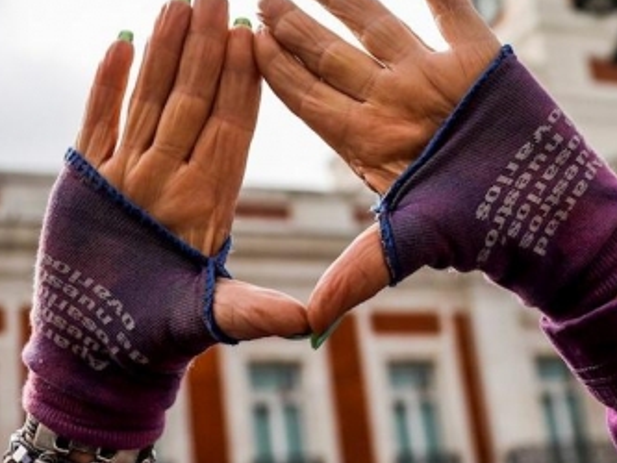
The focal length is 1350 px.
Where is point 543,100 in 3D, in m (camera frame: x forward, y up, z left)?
(1.64, 0.16, -0.29)

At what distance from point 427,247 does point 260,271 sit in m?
18.6

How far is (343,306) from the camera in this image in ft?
5.27

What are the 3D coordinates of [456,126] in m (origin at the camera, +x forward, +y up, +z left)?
(1.65, 0.13, -0.18)

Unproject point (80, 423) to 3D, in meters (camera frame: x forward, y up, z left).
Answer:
(1.74, -0.24, 0.28)

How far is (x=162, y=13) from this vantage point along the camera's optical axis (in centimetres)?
185

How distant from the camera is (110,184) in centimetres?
178

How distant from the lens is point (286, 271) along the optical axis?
20381mm

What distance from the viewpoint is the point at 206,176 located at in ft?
5.94

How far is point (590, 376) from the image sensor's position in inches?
62.5

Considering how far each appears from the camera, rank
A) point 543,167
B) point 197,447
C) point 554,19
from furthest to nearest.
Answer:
point 554,19
point 197,447
point 543,167

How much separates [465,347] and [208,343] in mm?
19816

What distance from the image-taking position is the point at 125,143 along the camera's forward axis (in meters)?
1.84

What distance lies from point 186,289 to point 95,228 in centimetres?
16

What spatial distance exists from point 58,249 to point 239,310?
0.97ft

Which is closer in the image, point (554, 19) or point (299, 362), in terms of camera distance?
point (299, 362)

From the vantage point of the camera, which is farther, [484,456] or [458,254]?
[484,456]

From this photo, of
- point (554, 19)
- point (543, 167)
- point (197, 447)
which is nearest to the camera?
point (543, 167)

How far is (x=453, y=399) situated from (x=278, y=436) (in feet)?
9.24

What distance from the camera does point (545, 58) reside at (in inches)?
960

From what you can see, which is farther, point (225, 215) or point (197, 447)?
point (197, 447)

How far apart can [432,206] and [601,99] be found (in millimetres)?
23627

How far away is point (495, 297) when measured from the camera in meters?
21.4
